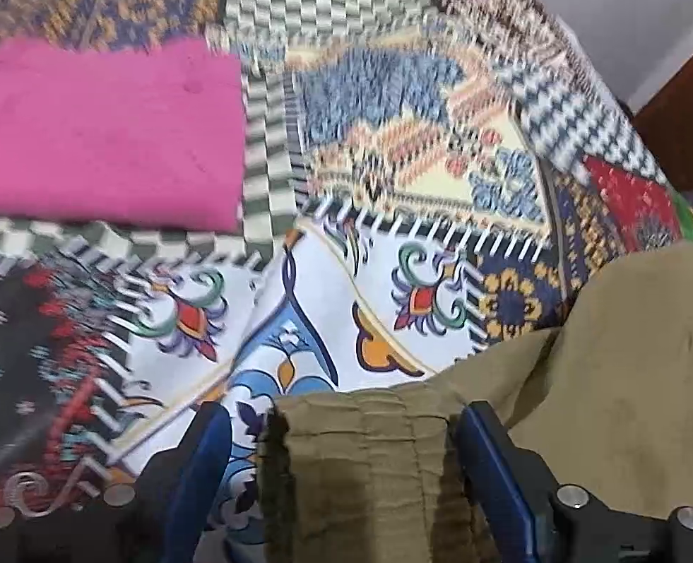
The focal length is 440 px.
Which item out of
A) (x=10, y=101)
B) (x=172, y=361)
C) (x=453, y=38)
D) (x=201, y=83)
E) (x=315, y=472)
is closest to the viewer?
(x=315, y=472)

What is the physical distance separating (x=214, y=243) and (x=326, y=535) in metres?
0.152

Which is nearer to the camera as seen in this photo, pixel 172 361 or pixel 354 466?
pixel 354 466

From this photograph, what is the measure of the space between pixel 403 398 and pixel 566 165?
264mm

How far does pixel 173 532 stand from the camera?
6.5cm

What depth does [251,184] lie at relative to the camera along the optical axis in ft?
0.779

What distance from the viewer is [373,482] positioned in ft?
0.337

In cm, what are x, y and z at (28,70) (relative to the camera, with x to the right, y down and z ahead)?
(-21.1, -14.3, 20.7)

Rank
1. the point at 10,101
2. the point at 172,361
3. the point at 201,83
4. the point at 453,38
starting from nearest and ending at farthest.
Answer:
1. the point at 172,361
2. the point at 10,101
3. the point at 201,83
4. the point at 453,38

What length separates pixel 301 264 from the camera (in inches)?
6.89

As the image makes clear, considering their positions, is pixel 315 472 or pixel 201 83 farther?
pixel 201 83

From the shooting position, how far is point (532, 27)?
1.401 ft

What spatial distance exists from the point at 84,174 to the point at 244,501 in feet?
0.575

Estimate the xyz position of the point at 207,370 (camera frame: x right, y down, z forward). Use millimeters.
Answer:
(-58, 37, 173)

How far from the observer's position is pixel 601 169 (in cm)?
33.1

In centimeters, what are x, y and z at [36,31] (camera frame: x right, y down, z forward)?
(-26.1, -21.6, 25.2)

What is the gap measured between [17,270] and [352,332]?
6.03 inches

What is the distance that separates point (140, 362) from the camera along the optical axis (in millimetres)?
154

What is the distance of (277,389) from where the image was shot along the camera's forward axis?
152mm

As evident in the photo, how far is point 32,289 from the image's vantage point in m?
0.150

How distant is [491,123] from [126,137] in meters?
0.221

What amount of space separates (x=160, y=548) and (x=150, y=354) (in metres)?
0.109

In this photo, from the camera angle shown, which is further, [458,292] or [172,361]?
[458,292]
